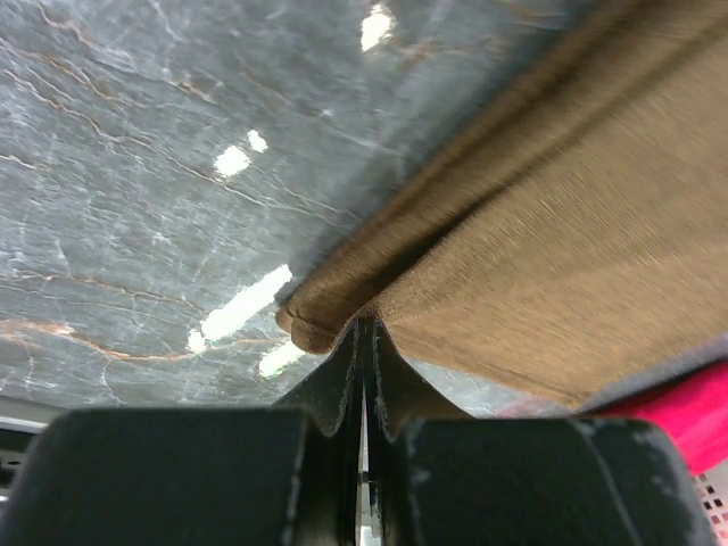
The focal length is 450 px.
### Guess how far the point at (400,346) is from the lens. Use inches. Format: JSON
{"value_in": 8.4}

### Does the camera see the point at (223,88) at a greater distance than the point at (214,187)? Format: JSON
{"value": false}

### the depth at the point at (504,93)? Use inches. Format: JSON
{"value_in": 4.9}

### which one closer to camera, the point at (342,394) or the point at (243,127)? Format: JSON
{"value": "point at (342,394)"}

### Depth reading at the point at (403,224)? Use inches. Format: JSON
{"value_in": 5.9}

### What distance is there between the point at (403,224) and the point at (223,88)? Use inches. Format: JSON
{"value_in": 2.7}

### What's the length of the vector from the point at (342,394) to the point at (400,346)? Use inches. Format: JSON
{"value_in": 5.1}

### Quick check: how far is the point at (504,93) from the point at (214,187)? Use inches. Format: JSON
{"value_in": 3.4}

